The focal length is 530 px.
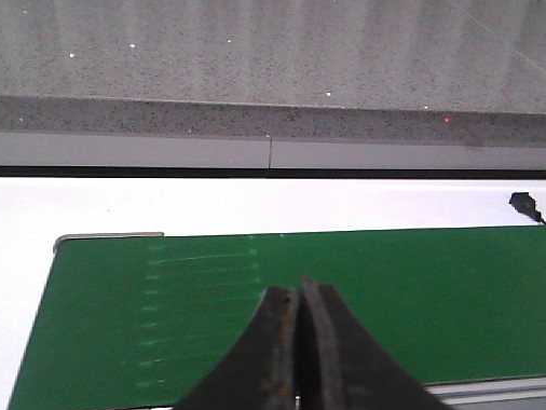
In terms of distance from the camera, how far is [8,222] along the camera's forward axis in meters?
0.532

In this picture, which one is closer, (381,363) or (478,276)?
(381,363)

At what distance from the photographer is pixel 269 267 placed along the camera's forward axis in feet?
1.317

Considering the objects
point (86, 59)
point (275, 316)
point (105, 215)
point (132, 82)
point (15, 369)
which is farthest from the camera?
point (86, 59)

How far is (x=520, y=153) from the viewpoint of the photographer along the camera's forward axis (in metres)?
0.645

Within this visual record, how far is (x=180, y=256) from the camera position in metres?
0.406

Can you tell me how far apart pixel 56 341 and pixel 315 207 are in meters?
0.315

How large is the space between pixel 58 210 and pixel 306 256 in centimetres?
28.1

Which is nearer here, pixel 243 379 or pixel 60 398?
pixel 243 379

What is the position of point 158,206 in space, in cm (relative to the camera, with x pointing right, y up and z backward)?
(-12.1, -0.2, -56.7)

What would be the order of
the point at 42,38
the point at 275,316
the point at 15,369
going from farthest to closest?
the point at 42,38
the point at 15,369
the point at 275,316

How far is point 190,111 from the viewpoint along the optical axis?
0.563m

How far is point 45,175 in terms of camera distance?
601 millimetres

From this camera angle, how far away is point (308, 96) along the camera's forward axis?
589mm

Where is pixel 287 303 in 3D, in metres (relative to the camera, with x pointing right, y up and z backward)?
(0.003, -0.021, -0.110)

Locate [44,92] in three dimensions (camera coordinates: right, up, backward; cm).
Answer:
(-23.1, 11.5, -55.1)

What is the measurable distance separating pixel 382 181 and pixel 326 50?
0.209 m

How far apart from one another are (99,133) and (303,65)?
10.22 inches

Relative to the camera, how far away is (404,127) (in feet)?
1.942

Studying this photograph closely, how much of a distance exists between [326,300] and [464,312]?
0.296 metres

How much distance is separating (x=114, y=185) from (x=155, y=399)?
333 mm

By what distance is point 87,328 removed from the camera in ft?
1.137

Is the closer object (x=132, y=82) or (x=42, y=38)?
(x=132, y=82)
